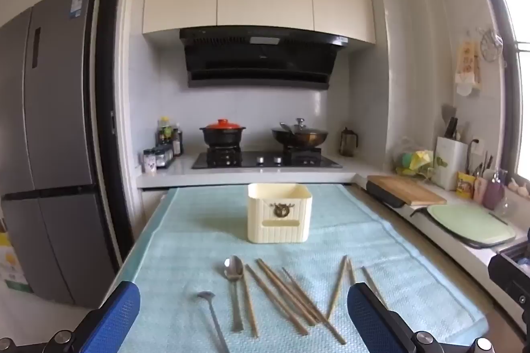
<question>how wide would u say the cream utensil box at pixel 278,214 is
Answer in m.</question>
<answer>approximately 0.157 m</answer>
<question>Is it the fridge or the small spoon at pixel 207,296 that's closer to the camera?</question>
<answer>the small spoon</answer>
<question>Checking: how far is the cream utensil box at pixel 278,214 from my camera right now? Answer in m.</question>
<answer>approximately 0.605 m</answer>
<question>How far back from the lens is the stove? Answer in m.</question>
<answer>approximately 1.261 m</answer>
